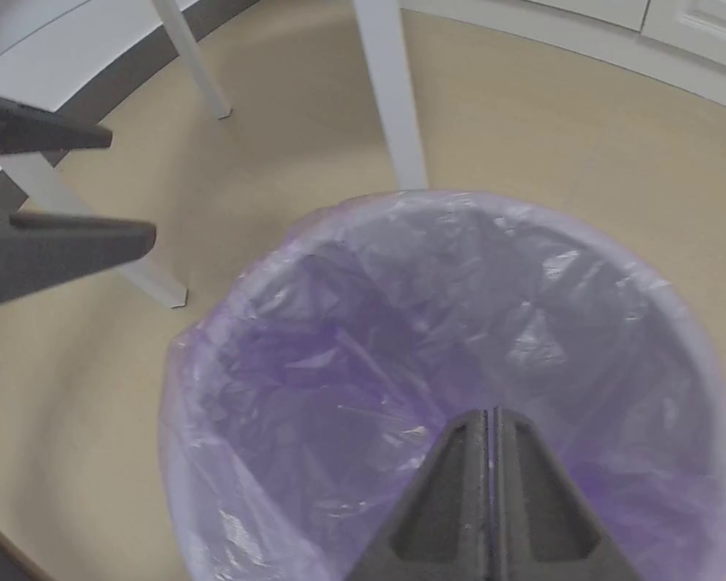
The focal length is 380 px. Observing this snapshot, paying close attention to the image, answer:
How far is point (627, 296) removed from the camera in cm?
12.4

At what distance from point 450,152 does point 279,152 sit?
0.272m

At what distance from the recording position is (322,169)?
0.543m

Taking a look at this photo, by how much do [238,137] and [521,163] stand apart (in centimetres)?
47.5

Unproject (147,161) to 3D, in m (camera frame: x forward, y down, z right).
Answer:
(0.677, -0.219, -0.419)

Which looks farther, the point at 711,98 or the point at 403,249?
the point at 711,98

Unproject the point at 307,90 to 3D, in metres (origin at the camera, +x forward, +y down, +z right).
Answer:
(0.649, -0.355, -0.118)

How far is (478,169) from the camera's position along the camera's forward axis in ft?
1.560

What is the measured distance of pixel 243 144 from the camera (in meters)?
0.620

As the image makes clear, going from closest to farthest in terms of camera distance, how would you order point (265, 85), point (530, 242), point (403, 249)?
point (530, 242), point (403, 249), point (265, 85)

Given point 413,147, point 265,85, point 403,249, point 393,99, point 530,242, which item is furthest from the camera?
point 265,85

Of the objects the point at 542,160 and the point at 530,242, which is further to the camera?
the point at 542,160

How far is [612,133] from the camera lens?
1.453ft

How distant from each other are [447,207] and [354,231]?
0.043 m

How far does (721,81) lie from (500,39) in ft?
1.410

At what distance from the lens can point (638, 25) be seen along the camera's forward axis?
404 mm

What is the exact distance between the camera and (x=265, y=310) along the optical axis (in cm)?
17.2

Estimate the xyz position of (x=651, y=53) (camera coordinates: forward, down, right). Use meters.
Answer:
(0.432, -0.400, 0.474)

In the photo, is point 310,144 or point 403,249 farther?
point 310,144

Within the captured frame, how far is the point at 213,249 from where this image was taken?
20.92 inches

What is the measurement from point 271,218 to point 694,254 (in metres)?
0.557

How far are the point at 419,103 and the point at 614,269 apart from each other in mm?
529

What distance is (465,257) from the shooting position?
6.55 inches
